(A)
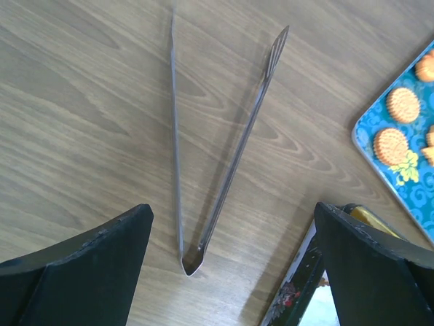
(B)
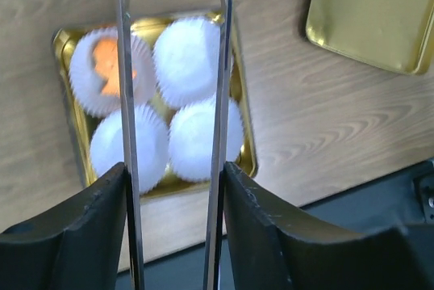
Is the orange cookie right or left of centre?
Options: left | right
left
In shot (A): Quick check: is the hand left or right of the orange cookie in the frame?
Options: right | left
left
